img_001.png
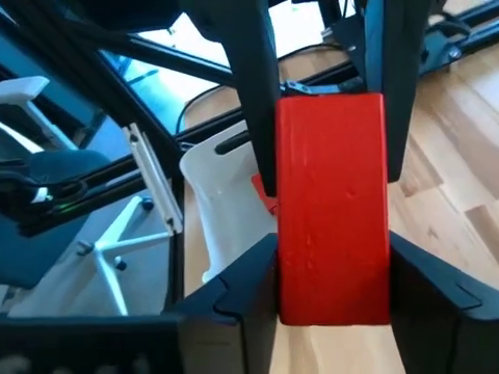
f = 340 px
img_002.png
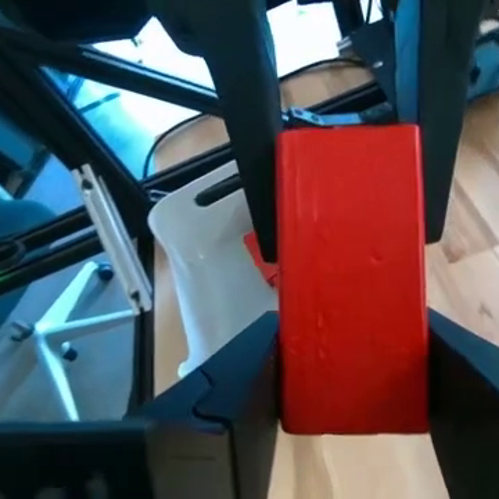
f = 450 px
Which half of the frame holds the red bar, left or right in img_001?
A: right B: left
A
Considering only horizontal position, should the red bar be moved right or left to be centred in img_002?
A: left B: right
A
